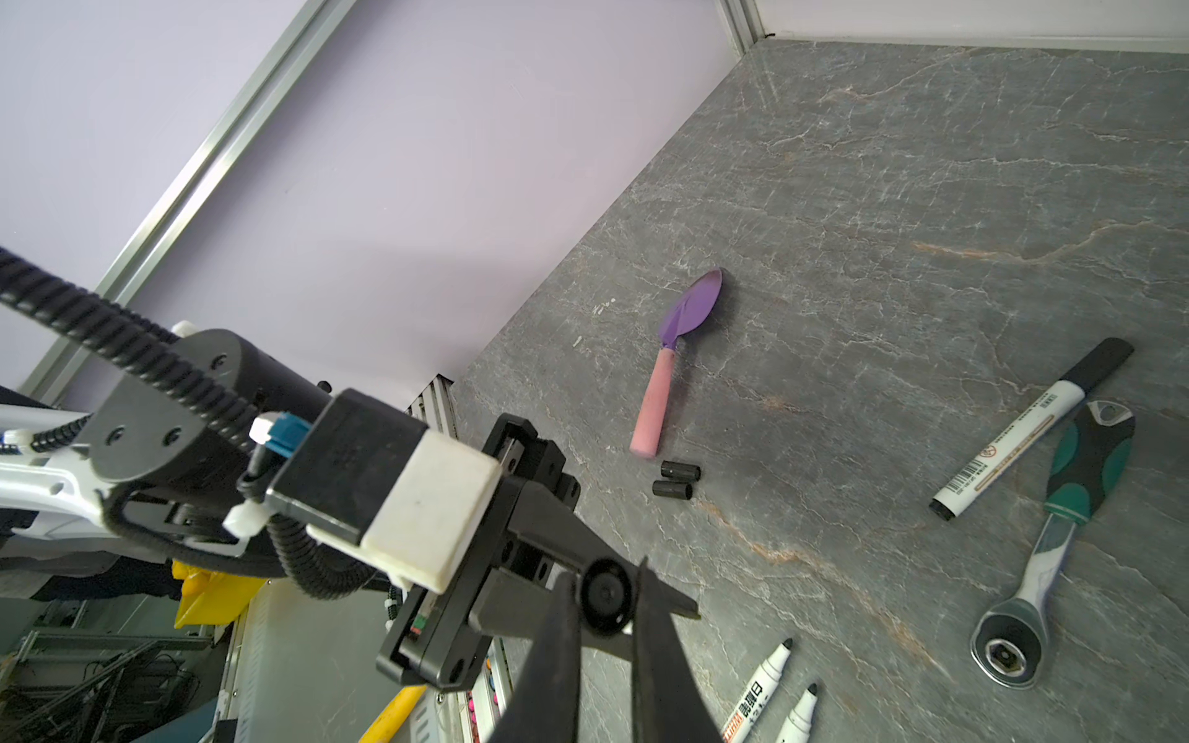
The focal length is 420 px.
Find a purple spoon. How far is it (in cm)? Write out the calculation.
Position in the image: (687, 316)
Edges: (633, 452), (702, 276)
Span in pixels = sqrt((702 - 633)^2 + (452 - 276)^2) = 189 px
True span: about 19.3 cm
Distance = focal length * true span / span in pixels = 420 * 19.3 / 189 = 42.9 cm
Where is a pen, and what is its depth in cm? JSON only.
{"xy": [1062, 404], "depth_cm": 24.4}
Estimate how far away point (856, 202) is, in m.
0.393
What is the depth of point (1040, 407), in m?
0.249
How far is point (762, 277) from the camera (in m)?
0.419
